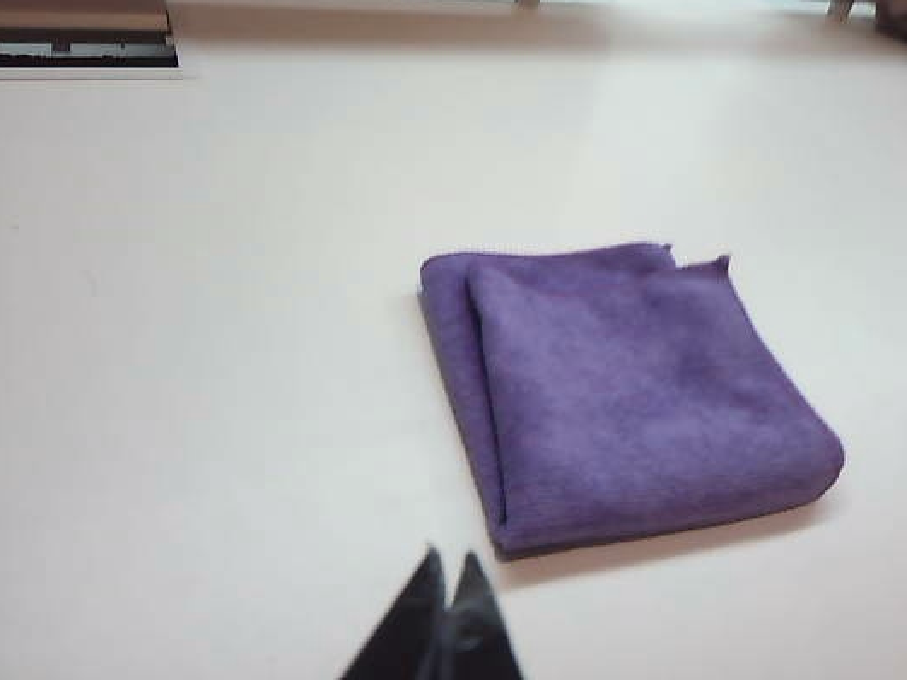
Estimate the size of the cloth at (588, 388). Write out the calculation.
True size ≈ 15.6 cm
Edge pixels: (453, 412), (775, 357)
Size in the image = √((775 − 453)² + (412 − 357)²) = 327 px
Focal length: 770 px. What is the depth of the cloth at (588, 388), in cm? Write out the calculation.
Depth = focal length × true size / size in the image = 770 × 15.6 / 327 = 36.7 cm
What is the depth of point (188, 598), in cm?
25.2
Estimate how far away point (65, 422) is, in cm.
29.3
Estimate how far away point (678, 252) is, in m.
0.47
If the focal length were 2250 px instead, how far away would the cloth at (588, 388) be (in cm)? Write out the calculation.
Depth = focal length × true size / size in the image = 2250 × 15.6 / 327 = 107.3 cm
